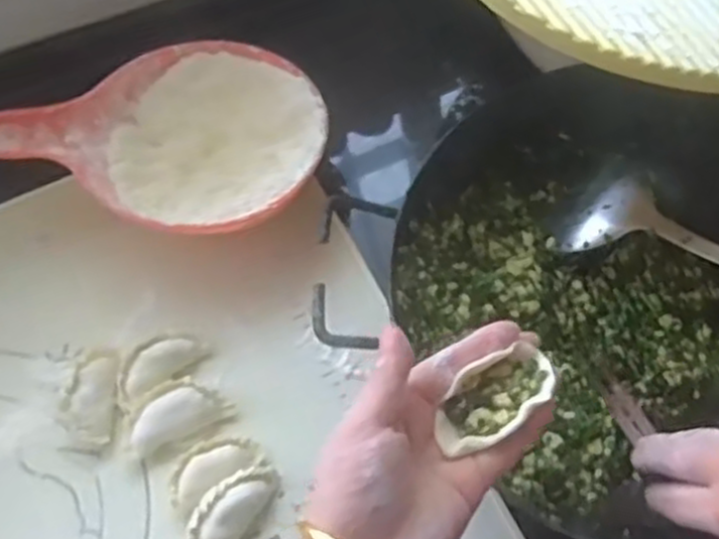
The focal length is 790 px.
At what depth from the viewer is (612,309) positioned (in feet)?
1.77

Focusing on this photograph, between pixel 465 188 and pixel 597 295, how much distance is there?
0.12 m

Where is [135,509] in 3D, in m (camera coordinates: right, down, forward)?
(-0.133, 0.150, 0.558)

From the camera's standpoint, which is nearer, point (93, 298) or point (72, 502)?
point (72, 502)

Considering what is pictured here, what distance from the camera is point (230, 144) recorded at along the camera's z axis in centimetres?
65.3

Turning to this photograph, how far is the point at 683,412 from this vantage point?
1.706 ft

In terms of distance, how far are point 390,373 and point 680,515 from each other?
0.16 meters

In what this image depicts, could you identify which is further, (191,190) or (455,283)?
(191,190)

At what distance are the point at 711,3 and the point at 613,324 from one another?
0.747ft

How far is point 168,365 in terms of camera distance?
23.11 inches

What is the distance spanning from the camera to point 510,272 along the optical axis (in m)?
0.55

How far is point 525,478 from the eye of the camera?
1.531 ft

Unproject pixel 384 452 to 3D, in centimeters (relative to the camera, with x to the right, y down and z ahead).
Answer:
(1.4, 7.7, 34.6)

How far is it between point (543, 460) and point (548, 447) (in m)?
0.01

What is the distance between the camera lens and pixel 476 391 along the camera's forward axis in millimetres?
389

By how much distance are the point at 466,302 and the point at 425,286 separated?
3.0cm

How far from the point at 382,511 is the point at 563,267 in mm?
279

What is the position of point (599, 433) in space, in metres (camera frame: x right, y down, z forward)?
(0.157, 0.108, 0.500)

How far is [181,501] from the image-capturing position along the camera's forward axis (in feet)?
1.79

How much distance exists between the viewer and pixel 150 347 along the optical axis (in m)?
0.58
